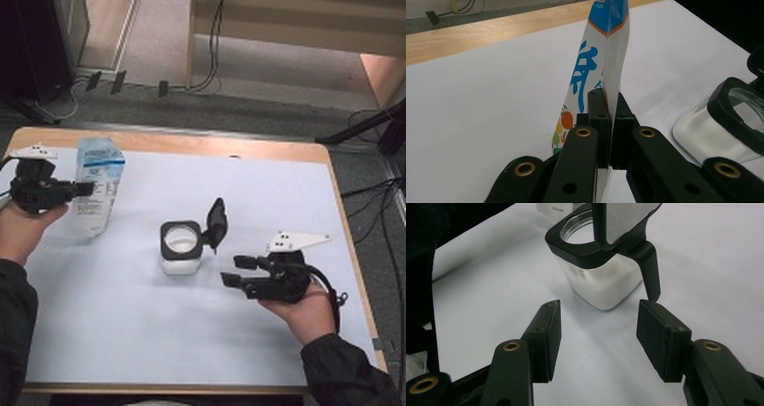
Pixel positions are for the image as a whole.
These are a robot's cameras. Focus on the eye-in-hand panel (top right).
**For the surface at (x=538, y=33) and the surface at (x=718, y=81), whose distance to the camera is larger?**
the surface at (x=718, y=81)

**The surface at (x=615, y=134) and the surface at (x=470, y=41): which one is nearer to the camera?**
the surface at (x=615, y=134)

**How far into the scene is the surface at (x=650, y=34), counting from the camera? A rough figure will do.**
382 millimetres

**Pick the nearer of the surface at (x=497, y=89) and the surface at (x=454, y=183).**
the surface at (x=454, y=183)

